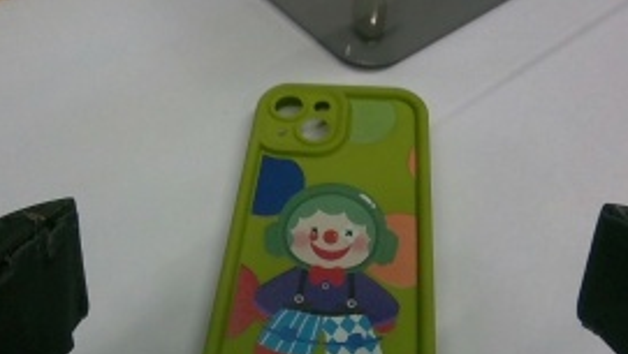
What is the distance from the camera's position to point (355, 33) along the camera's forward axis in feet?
0.785

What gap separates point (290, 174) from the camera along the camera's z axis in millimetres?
205

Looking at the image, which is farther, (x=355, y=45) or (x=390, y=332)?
(x=355, y=45)

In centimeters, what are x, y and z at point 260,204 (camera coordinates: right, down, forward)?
(-2.1, 1.1, 19.7)

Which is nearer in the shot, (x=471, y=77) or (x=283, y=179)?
(x=283, y=179)

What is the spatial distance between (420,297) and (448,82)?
0.118 meters

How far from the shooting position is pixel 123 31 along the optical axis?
0.918 ft

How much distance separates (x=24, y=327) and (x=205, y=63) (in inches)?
8.32

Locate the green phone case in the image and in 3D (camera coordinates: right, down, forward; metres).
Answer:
[318,276], at (0.001, 0.036, 0.179)

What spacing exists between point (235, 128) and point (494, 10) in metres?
0.154

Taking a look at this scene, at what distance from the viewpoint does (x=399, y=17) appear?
0.272m

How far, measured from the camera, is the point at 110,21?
28.5 cm

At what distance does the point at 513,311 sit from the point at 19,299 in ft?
0.537

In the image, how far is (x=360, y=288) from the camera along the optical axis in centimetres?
17.6

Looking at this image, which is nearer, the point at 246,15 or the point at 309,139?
the point at 309,139

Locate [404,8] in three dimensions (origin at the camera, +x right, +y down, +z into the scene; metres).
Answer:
(0.048, -0.090, 0.277)

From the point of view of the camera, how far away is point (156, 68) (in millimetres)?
262

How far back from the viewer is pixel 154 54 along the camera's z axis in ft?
0.877
